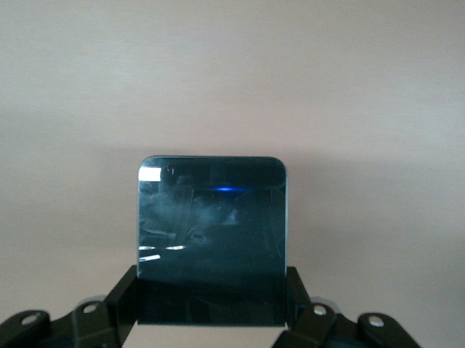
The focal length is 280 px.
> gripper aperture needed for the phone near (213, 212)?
73 millimetres
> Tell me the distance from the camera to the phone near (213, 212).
139 millimetres
